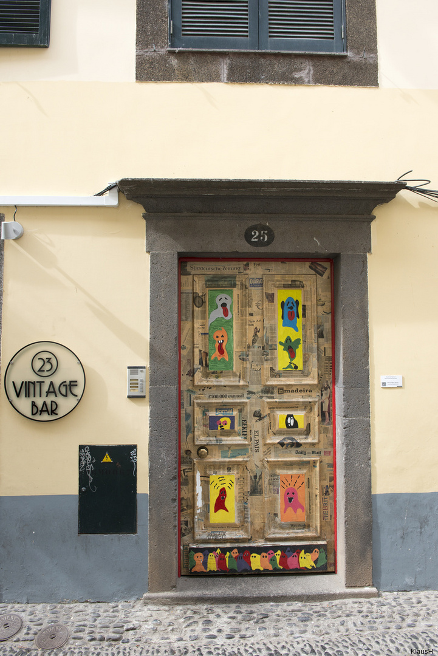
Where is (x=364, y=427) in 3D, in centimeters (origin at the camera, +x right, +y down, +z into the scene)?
(121, 83, 344)

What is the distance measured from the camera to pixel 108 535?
10.9 feet

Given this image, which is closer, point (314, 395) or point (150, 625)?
point (150, 625)

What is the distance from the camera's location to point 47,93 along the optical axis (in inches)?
137

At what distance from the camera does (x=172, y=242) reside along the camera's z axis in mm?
3428

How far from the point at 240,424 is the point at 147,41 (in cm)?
334

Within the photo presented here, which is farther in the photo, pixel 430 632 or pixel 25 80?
pixel 25 80

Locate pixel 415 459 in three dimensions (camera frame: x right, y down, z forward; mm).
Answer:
(1643, 1101, 3463)

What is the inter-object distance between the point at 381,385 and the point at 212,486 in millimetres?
1694

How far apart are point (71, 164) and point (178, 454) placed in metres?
2.62

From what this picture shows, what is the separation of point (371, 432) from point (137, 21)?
13.0 feet

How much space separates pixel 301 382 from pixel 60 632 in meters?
2.62

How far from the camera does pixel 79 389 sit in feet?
11.1

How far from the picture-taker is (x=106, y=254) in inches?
135

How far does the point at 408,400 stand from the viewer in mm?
3488

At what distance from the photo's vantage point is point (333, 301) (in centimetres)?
370

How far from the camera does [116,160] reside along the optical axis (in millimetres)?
3463

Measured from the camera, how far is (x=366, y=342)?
3488mm

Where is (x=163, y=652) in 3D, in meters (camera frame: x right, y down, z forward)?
(-0.38, 2.18, 2.78)

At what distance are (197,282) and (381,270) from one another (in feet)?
5.21
